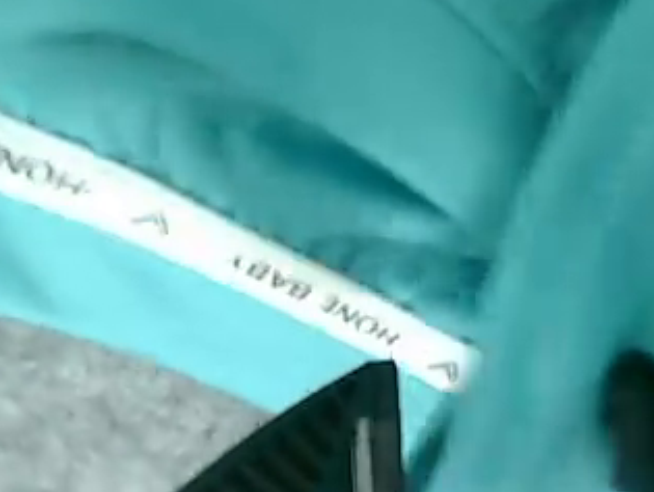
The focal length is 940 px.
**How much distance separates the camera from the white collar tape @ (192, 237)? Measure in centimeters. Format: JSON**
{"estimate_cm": 12.7}

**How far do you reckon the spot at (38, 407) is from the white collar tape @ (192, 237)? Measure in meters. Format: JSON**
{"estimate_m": 0.047}

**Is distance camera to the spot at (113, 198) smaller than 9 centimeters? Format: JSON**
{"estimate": false}

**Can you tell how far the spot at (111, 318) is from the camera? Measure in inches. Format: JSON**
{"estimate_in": 5.5}

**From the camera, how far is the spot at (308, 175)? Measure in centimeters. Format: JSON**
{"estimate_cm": 12.5}

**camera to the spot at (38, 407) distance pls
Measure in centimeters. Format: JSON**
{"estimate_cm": 15.5}

